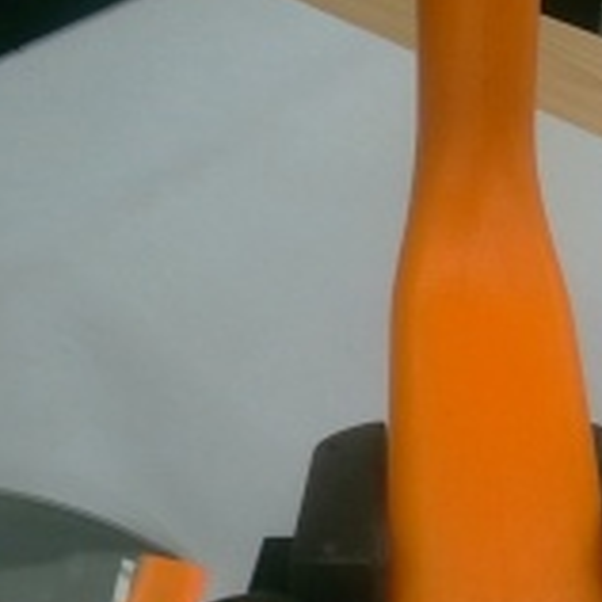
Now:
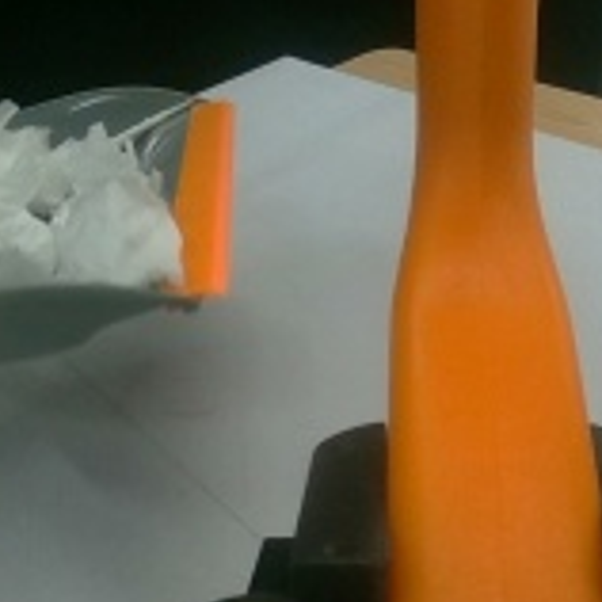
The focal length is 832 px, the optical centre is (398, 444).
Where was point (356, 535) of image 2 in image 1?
on the gripper
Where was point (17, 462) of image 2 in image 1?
out of view
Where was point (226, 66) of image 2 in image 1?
out of view
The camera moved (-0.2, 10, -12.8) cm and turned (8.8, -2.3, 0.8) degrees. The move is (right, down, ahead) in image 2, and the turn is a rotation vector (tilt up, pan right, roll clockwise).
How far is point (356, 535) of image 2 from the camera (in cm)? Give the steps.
In image 1: it moves with the camera, so can't triangulate
Depth ≈ 8.0 cm
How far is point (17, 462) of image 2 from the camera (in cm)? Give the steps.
In image 1: out of view, so can't triangulate
Depth ≈ 32.4 cm
